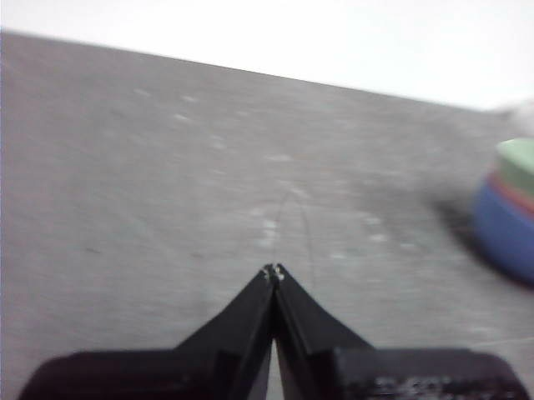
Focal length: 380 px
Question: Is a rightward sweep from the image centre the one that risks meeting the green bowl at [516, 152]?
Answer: yes

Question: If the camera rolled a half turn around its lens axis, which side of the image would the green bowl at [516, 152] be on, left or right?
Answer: left

